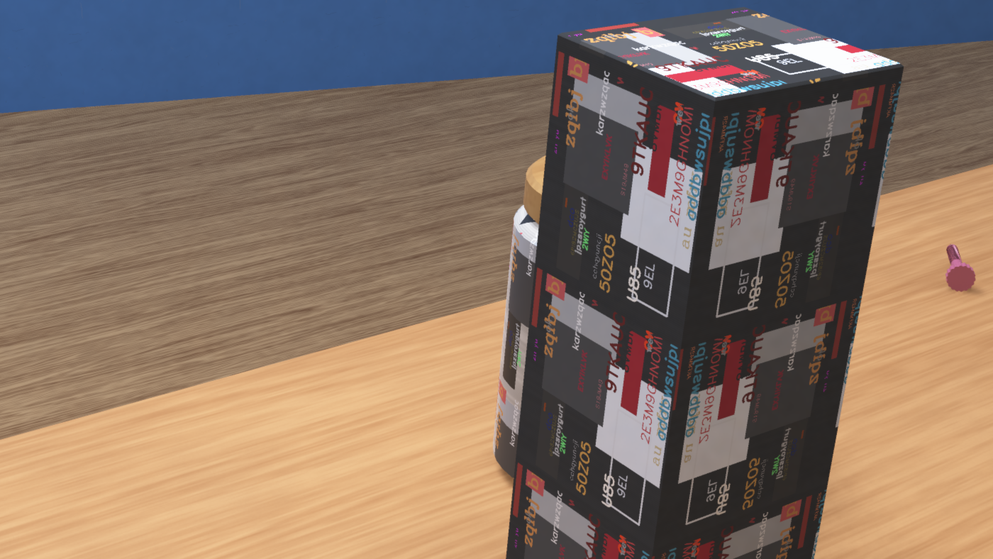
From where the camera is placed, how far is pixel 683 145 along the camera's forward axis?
1.592 feet

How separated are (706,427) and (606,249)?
0.200 ft

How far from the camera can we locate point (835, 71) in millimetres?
505

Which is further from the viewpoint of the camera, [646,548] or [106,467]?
[106,467]

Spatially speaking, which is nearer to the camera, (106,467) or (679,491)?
(679,491)

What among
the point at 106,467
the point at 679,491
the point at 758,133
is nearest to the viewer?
the point at 758,133

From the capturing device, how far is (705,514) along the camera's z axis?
21.24 inches

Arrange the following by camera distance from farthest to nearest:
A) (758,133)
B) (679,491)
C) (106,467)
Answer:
(106,467)
(679,491)
(758,133)

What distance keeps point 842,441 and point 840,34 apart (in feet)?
9.99

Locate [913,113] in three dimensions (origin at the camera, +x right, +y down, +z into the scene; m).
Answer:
(0.790, -0.315, 3.337)

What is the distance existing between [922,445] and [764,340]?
0.24 meters

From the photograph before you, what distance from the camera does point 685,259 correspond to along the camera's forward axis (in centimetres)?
49.3

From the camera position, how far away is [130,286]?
2.35 meters

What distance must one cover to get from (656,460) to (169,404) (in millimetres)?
266

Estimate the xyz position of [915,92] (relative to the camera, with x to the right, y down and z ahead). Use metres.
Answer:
(0.822, -0.367, 3.461)

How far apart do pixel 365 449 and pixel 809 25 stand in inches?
120.69

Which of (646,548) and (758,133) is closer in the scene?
(758,133)

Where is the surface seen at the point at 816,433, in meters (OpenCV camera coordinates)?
(0.102, 0.049, 0.560)

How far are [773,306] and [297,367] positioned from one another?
0.29 meters

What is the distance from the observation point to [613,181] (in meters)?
0.51

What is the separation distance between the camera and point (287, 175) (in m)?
2.77

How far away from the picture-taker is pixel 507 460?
0.68 metres

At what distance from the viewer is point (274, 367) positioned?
29.66 inches
